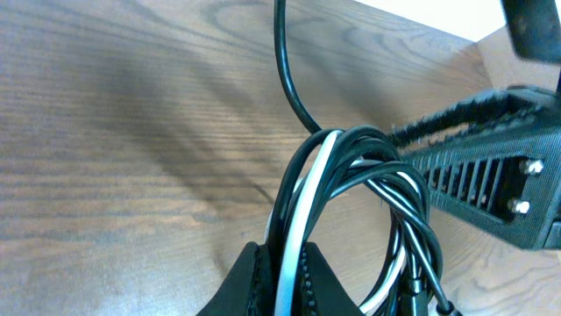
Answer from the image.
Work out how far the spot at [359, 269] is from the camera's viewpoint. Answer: Approximately 0.362 m
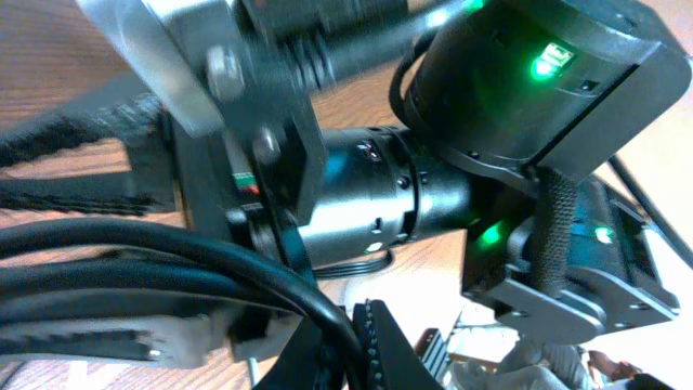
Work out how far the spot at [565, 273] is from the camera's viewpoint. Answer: Approximately 0.138 m
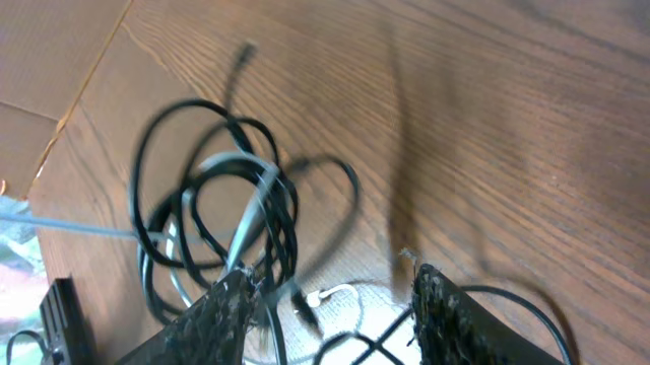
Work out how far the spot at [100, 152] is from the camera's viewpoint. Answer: Approximately 0.607 m
